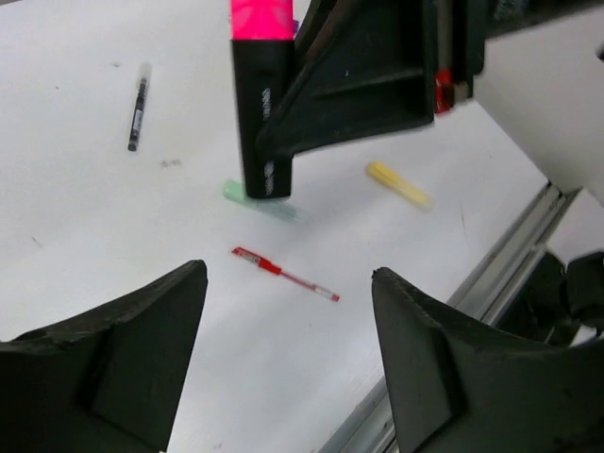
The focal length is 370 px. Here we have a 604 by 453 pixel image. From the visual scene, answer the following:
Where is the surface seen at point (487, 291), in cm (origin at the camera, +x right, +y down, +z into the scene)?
(28.2, 9.3, 56.1)

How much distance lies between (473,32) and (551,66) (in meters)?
0.64

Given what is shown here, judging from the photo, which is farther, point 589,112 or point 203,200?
point 589,112

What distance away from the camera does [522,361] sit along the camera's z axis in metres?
0.05

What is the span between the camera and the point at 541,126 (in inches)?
27.62

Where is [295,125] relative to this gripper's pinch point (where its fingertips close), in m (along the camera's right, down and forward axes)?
(0.003, -0.063, 0.015)

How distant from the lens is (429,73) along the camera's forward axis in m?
0.16

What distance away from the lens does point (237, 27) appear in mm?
153

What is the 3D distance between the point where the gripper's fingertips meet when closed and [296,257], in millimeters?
340

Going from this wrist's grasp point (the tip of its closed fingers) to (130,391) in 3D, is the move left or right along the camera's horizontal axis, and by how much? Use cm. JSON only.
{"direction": "left", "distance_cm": 3.5}

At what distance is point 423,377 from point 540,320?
57.4 cm

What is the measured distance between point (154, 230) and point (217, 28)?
13.84 inches

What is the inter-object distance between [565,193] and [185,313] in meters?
0.81

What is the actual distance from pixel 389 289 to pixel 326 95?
0.09 metres

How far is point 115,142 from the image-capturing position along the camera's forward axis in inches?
18.52

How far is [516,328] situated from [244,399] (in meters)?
0.40

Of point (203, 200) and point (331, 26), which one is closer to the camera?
point (331, 26)

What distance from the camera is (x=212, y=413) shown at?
39.7cm

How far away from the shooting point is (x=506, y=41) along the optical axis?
66.4 centimetres

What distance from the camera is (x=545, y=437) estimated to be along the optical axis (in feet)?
0.16

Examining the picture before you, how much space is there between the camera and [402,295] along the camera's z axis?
0.349 feet

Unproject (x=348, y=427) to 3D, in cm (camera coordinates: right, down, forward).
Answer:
(5.5, 23.4, 43.5)

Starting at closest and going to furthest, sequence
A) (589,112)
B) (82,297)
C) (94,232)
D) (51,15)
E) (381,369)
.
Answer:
(82,297) → (94,232) → (381,369) → (51,15) → (589,112)

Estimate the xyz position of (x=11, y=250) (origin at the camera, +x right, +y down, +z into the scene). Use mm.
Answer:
(-312, 22, 394)

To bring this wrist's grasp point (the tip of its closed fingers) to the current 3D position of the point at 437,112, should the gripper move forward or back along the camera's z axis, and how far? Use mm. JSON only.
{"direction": "forward", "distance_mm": 21}

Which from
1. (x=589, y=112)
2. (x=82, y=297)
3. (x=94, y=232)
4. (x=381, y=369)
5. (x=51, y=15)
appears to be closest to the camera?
(x=82, y=297)

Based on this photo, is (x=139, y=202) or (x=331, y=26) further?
(x=139, y=202)
